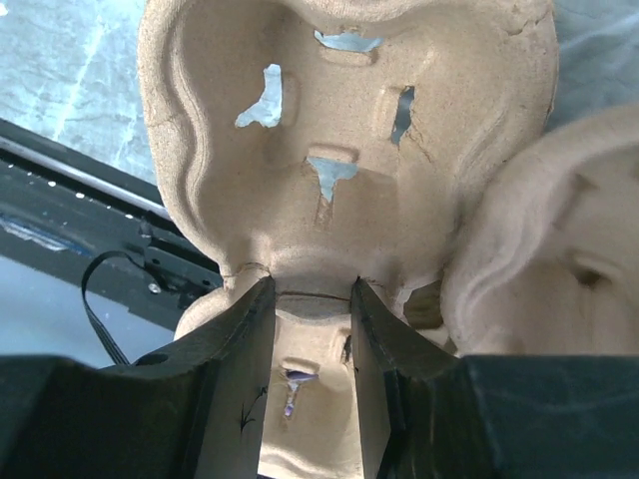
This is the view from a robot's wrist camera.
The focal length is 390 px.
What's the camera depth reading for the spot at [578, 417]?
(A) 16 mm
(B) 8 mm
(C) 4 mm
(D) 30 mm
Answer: D
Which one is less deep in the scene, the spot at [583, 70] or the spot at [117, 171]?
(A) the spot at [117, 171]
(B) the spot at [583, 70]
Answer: B
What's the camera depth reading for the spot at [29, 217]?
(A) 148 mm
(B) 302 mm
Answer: B
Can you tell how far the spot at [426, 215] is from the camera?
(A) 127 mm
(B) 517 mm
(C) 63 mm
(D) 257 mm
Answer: A
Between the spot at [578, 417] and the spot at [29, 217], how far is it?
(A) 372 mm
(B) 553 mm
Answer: A
